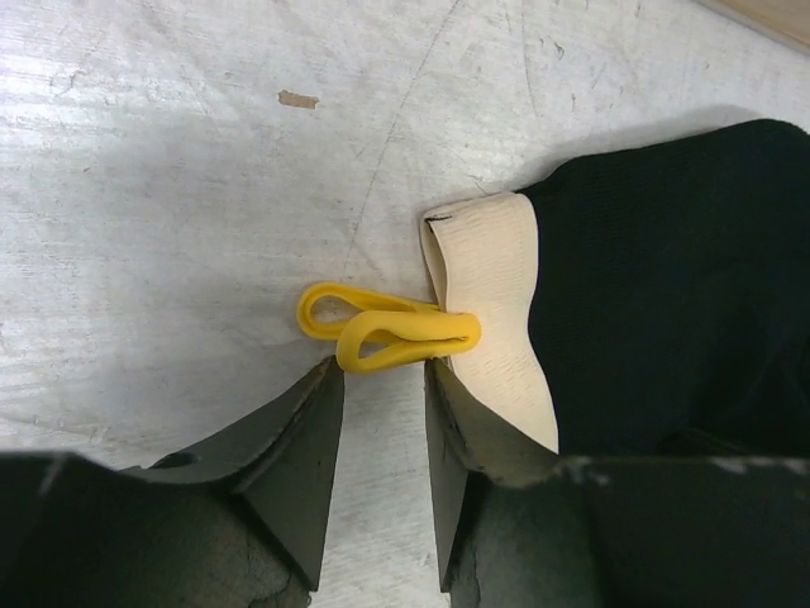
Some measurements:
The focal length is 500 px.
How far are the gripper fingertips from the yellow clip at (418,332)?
0.014 m
